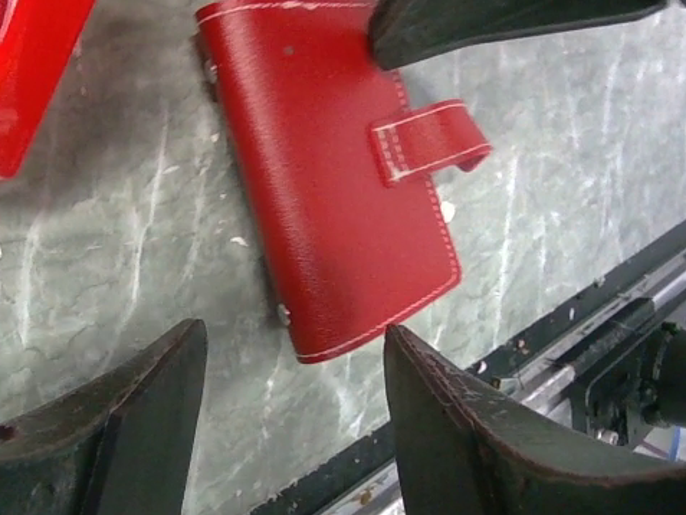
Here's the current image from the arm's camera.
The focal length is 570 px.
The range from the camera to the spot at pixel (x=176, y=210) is 162 millimeters.
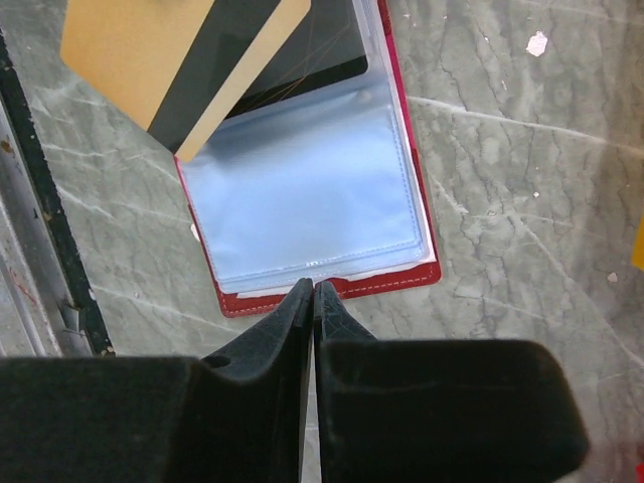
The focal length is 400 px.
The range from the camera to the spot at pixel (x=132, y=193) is 190 millimeters.
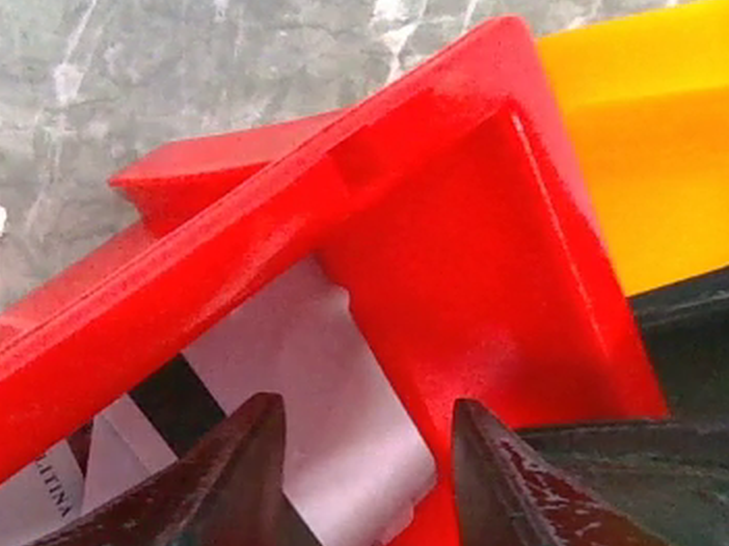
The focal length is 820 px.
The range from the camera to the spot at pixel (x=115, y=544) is 79 millimeters.
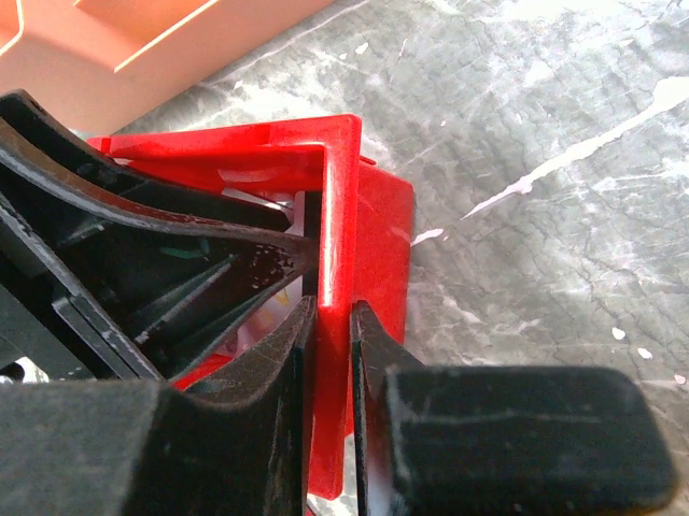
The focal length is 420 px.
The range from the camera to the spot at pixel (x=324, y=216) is 129 millimeters.
